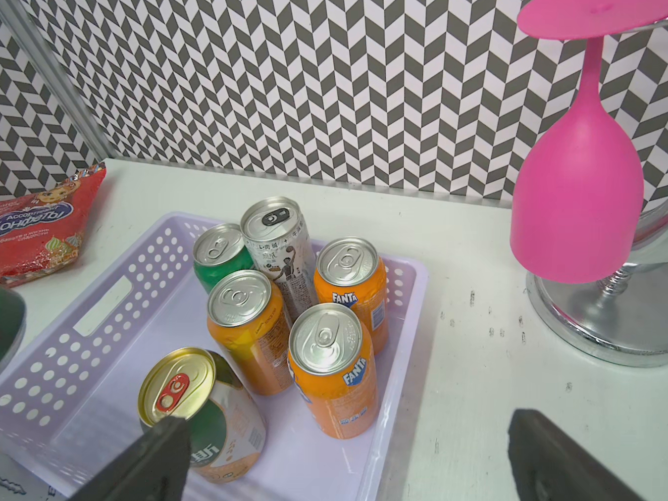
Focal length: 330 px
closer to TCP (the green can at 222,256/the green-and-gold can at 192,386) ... The green-and-gold can
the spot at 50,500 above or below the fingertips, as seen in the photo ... Below
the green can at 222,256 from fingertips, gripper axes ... Left by 102 mm, down by 69 mm, forward by 206 mm
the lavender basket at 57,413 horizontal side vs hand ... Left
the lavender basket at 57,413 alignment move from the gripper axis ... Left by 280 mm, down by 215 mm
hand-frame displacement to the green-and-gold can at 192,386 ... Left by 97 mm, down by 104 mm, forward by 99 mm
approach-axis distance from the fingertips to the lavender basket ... 161 mm
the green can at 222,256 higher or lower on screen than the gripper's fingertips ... Higher
